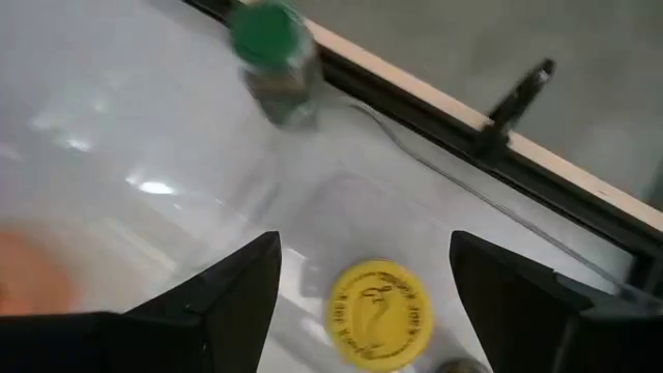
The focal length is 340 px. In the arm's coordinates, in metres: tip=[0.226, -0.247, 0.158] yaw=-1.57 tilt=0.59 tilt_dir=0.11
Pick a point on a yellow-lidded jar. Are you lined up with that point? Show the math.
Yellow-lidded jar: pixel (378, 317)
Spot straight below the gripper: (364, 257)
Error right in the image ≈ 0.005 m
Error up in the image ≈ -0.030 m
Image right, in the arm's axes = (cos(yaw), sin(yaw)) = (cos(-1.57), sin(-1.57)) = (0.001, -1.000)
Image up, in the arm's axes = (-sin(yaw), cos(yaw)) = (1.000, 0.001)
Move = error right × image right + error up × image up = 0.005 × (0.001, -1.000) + (-0.030) × (1.000, 0.001) = (-0.030, -0.005) m
Goal = tip + move = (0.226, -0.247) + (-0.030, -0.005) = (0.196, -0.252) m
Length of the move = √((-0.030)² + (-0.005)²) = 0.030 m
Lined up (within 0.02 m)? 0.030 ≥ 0.02, so no
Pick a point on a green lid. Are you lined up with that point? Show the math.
Green lid: pixel (263, 21)
Spot straight below the gripper: (364, 257)
Error right in the image ≈ -0.056 m
Error up in the image ≈ 0.125 m
Image right, in the arm's axes = (cos(yaw), sin(yaw)) = (cos(-1.57), sin(-1.57)) = (0.001, -1.000)
Image up, in the arm's axes = (-sin(yaw), cos(yaw)) = (1.000, 0.001)
Move = error right × image right + error up × image up = -0.056 × (0.001, -1.000) + 0.125 × (1.000, 0.001) = (0.125, 0.056) m
Goal = tip + move = (0.226, -0.247) + (0.125, 0.056) = (0.351, -0.191) m
Length of the move = √(0.125² + 0.056²) = 0.137 m
Lined up (within 0.02 m)? 0.137 ≥ 0.02, so no
